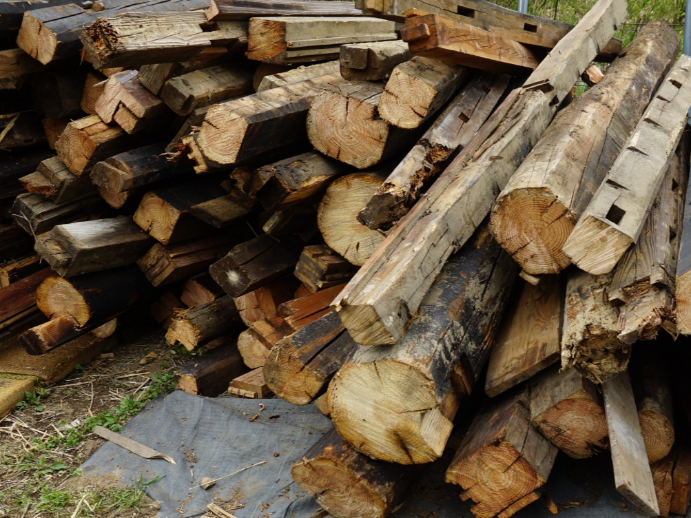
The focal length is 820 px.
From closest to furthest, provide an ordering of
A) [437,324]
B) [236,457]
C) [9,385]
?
[437,324] → [236,457] → [9,385]

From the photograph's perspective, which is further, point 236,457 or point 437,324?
point 236,457

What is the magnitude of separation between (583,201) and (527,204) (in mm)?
277

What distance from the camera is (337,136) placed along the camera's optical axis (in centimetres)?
380

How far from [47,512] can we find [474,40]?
9.00 ft

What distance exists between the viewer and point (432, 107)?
3642 mm

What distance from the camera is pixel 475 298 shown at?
303 cm

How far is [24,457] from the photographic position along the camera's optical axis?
3.82m

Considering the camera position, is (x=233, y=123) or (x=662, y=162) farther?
(x=233, y=123)

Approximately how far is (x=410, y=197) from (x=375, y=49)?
0.83 meters

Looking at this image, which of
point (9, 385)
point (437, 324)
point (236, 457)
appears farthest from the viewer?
point (9, 385)

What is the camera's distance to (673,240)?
2.96 meters

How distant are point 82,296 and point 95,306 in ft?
0.33

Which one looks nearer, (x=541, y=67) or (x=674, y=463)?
(x=674, y=463)

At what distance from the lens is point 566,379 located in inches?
114

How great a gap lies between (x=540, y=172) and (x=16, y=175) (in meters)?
3.10

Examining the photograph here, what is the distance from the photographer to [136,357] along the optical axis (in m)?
4.73

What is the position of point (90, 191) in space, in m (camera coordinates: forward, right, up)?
(4.51, -1.38, 0.36)

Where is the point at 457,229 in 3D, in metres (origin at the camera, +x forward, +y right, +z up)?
(2.97, 0.41, 0.10)

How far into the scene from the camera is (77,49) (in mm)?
4328

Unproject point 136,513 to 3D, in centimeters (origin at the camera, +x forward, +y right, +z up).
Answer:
(335, -86, -105)

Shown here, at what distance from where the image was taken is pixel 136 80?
4.26m

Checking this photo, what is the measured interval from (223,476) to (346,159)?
1.52m
